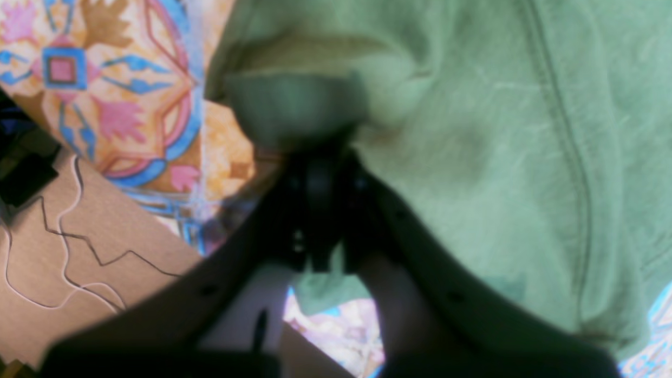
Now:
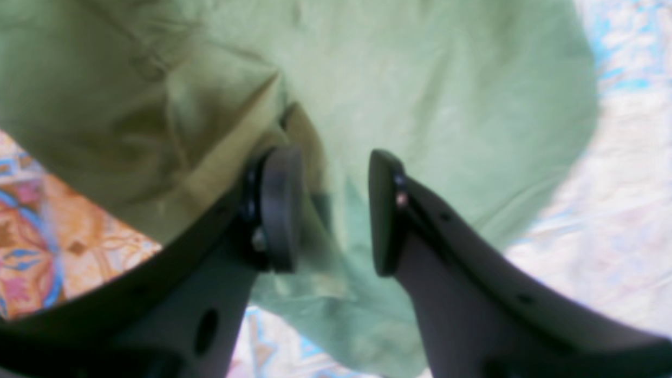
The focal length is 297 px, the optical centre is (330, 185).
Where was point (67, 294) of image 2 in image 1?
[203, 148]
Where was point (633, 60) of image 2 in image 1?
out of view
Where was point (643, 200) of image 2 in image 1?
out of view
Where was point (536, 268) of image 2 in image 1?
out of view
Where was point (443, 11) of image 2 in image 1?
out of view
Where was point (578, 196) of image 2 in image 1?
out of view
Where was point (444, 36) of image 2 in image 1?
out of view
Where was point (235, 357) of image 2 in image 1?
hidden
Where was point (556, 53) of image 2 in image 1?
out of view
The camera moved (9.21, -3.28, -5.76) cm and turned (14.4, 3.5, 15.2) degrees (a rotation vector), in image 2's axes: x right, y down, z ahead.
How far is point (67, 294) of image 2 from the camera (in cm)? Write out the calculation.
Match in image 1: (203, 148)
Lens distortion: small
With the camera's turn undone = (203, 148) rotated by (-14.4, -3.5, -15.2) degrees = (184, 261)
Disparity in x = 184 - 67 = 117 px
Pixels from centre = 184 - 330 = -146 px
Depth = (focal length * move right - pixels from centre * move ahead) / disparity = (297 * 9.21 - (-146) * (-5.76)) / 117 = (2735.37 - 840.96) / 117 = 1894.41 / 117 = 16.2 cm
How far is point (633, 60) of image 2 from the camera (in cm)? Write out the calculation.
Match in image 1: out of view, so can't triangulate
Estimated depth ≈ 21.5 cm
